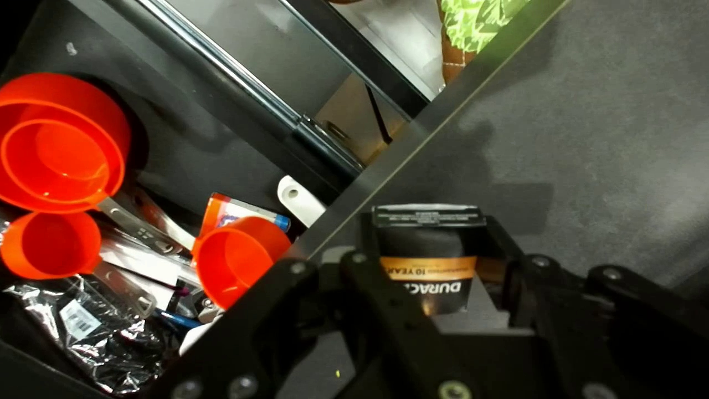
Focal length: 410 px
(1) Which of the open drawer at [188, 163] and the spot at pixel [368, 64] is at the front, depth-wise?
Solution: spot at pixel [368, 64]
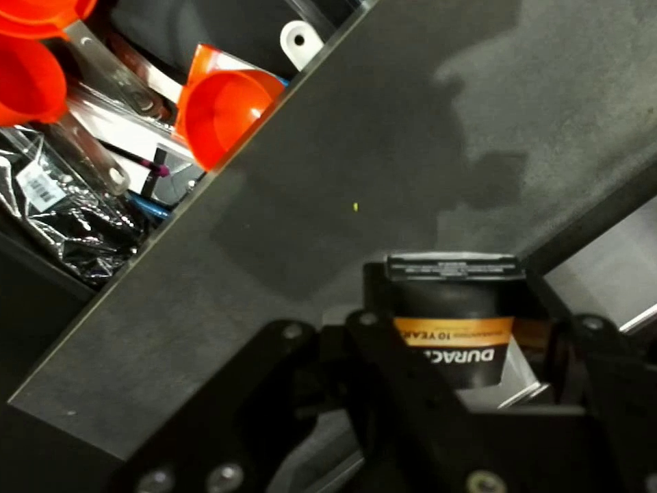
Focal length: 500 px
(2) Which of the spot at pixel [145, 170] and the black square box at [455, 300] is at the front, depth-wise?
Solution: black square box at [455, 300]
